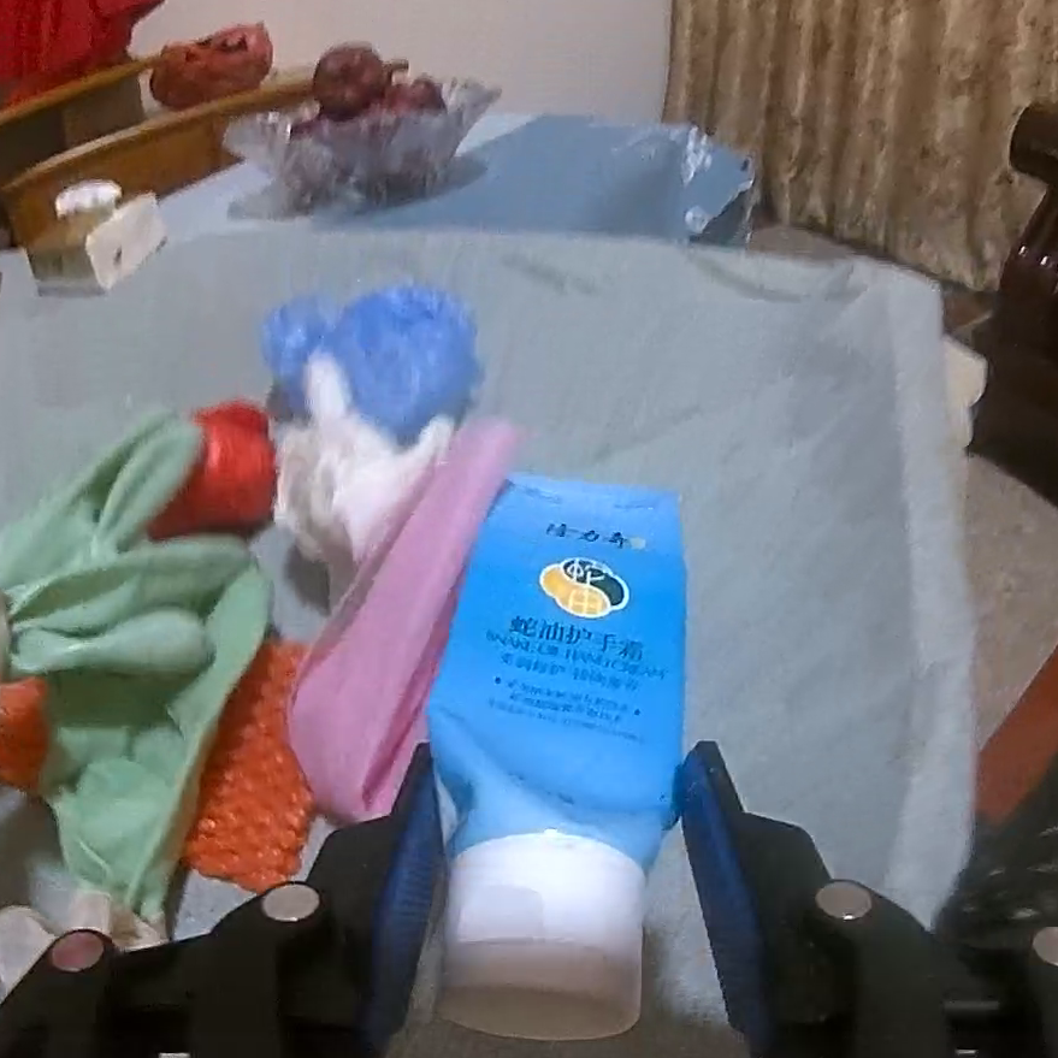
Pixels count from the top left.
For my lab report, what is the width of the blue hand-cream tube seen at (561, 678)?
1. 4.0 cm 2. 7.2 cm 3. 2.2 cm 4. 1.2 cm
1

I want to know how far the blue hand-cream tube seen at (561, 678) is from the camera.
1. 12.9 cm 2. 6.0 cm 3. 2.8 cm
1

